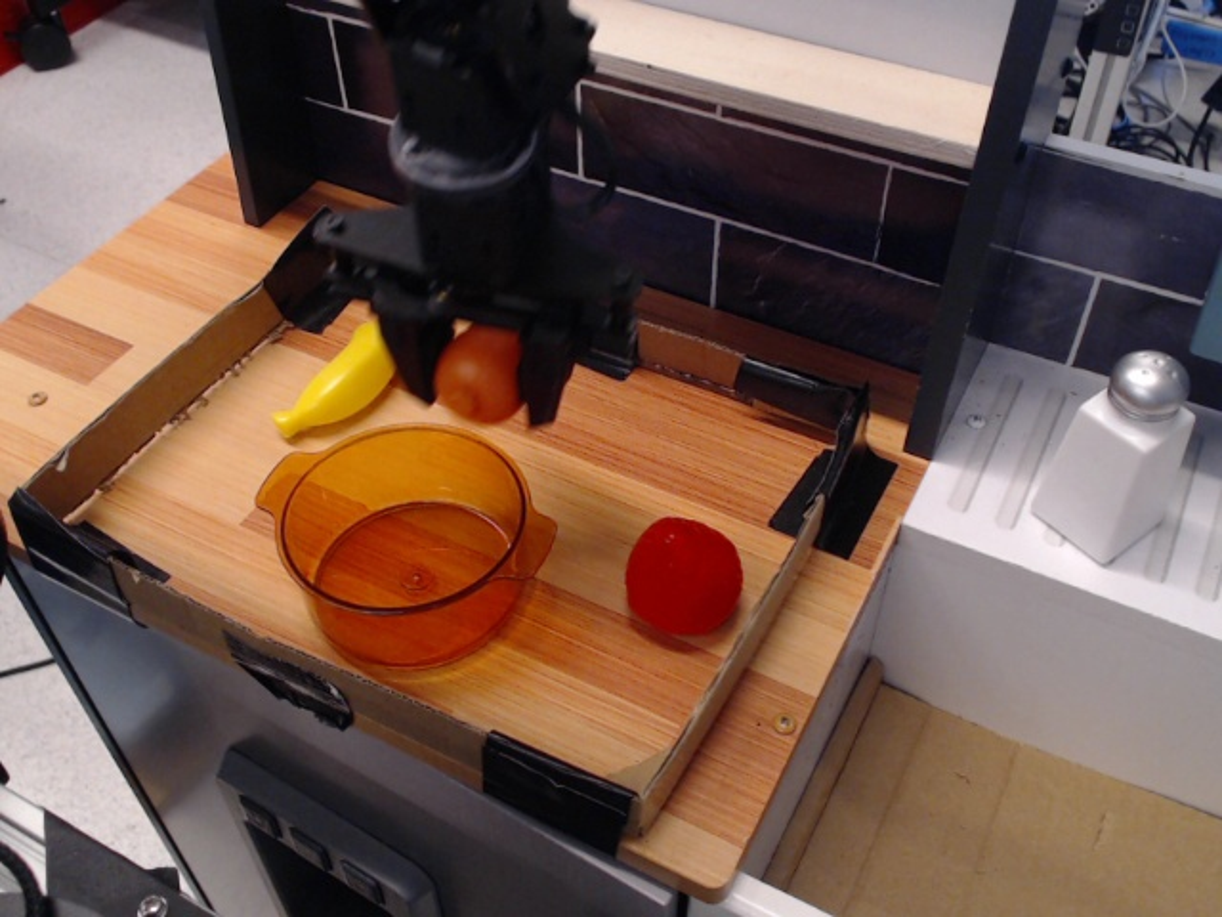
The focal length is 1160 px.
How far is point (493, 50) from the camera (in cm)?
28.4
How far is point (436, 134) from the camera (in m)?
0.303
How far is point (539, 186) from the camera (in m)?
0.352
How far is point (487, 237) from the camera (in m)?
0.329
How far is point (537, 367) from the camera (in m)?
0.367
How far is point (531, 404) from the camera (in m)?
0.386
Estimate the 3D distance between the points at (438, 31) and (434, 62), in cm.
1.0
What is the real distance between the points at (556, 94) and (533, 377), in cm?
9.8
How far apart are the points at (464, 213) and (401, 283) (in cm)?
5.0
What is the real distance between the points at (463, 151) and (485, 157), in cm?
0.6
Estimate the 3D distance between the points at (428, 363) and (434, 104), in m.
0.116
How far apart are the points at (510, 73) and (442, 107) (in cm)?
2.6
